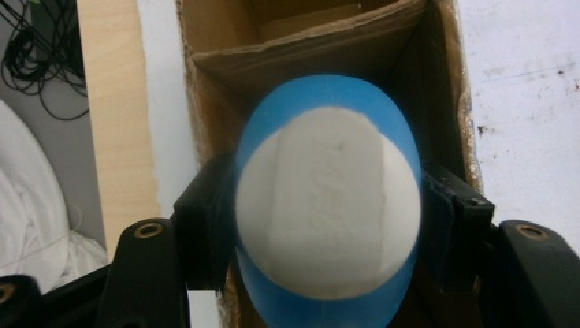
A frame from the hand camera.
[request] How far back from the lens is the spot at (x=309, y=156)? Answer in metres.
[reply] 0.070
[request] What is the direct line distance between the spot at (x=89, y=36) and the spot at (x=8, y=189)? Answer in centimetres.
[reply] 107.5
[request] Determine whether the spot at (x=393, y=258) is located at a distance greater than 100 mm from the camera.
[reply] No
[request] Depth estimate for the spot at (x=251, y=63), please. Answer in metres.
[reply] 0.126
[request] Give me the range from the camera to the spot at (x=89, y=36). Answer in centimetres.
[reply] 33.6
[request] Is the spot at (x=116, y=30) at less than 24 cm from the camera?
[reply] No
